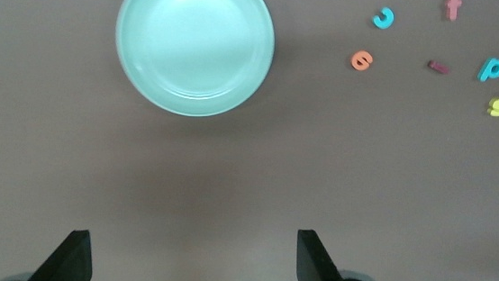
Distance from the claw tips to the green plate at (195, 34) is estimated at 13.1 inches.
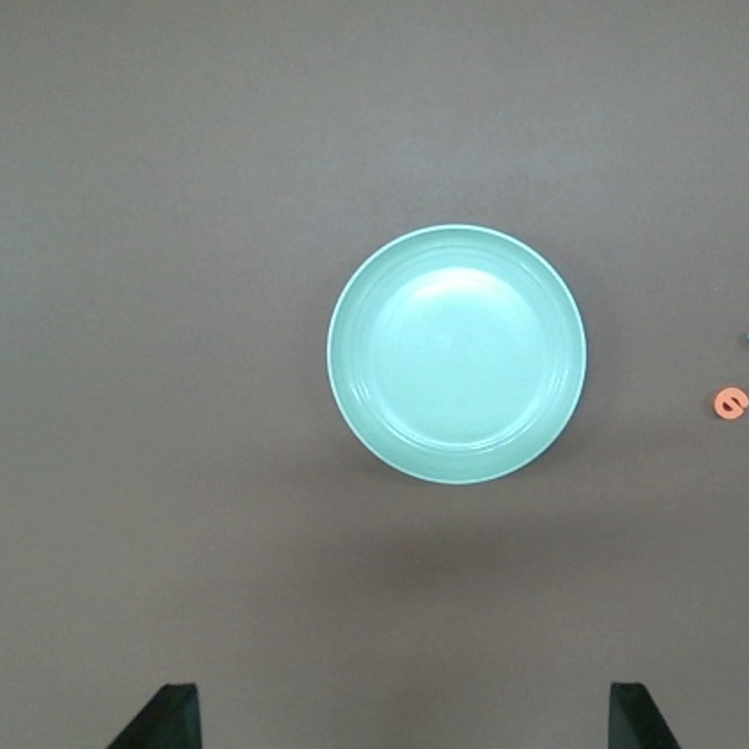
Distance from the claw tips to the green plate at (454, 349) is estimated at 15.9 inches.
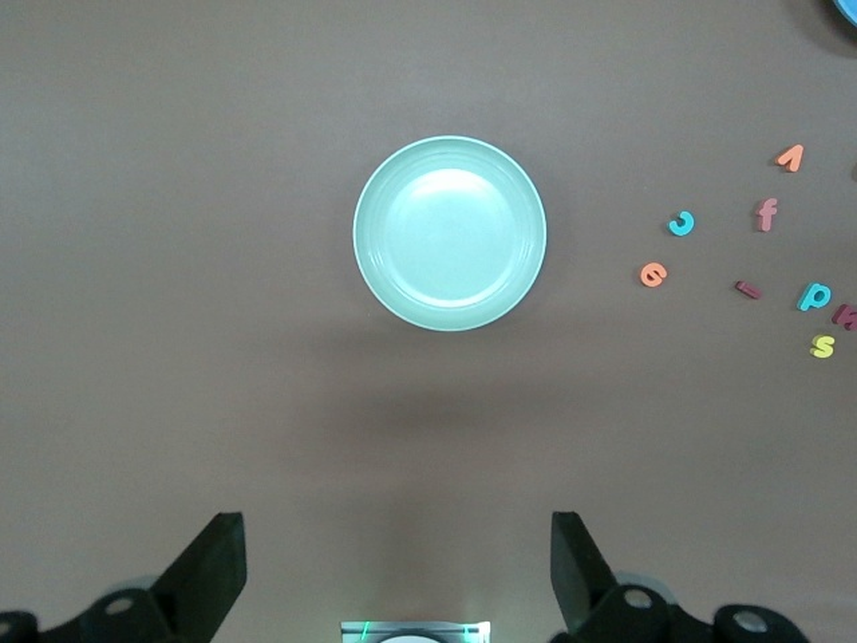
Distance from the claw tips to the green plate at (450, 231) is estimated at 16.5 inches.
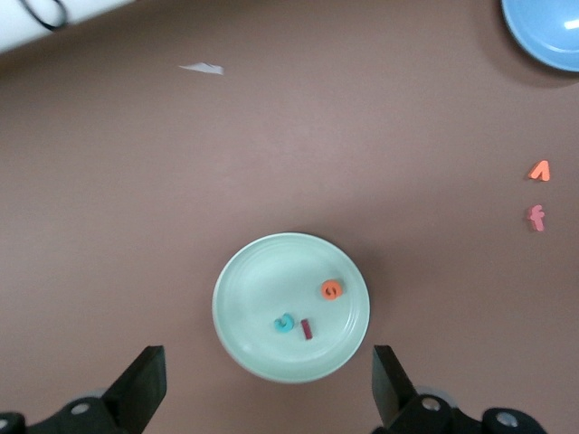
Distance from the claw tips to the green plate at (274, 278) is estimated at 11.6 inches.
